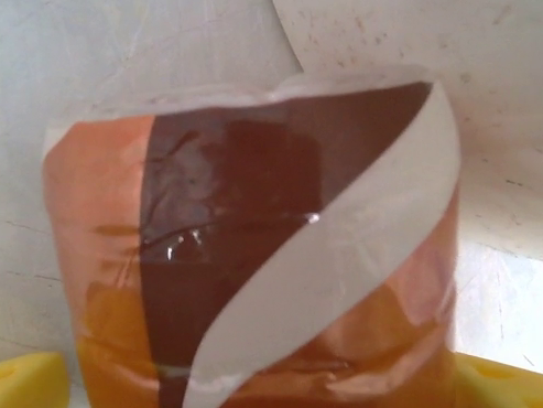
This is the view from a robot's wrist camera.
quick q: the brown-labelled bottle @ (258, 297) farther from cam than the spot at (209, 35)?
no
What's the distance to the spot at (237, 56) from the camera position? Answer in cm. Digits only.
10.2
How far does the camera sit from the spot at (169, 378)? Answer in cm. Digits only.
4.6
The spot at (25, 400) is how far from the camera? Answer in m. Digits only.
0.073
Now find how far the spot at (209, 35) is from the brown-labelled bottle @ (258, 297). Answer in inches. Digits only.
3.0
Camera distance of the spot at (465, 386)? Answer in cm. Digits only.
7.8
